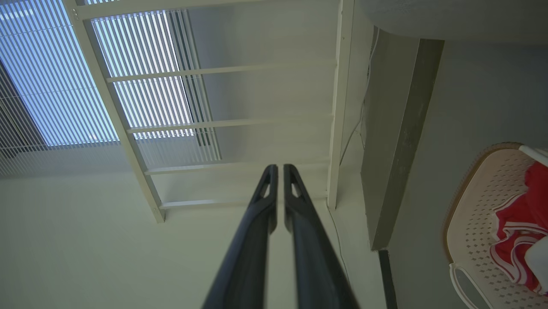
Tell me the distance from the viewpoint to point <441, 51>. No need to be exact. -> about 0.56 m
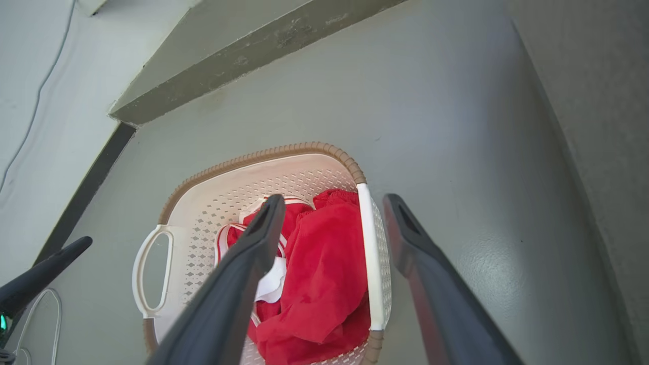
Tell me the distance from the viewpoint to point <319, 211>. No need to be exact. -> about 0.30 m
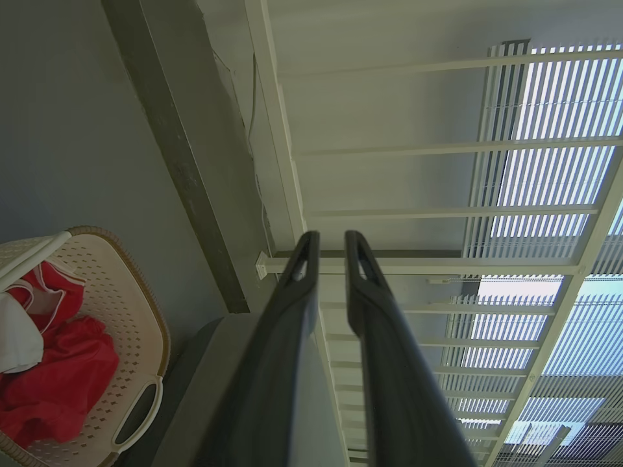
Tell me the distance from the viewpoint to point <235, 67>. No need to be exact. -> about 0.88 m
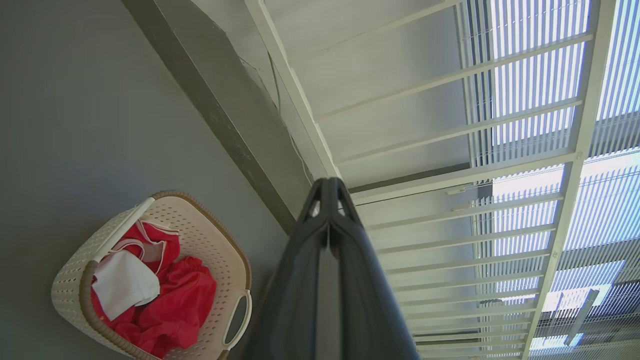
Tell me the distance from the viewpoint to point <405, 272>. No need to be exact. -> about 1.35 m
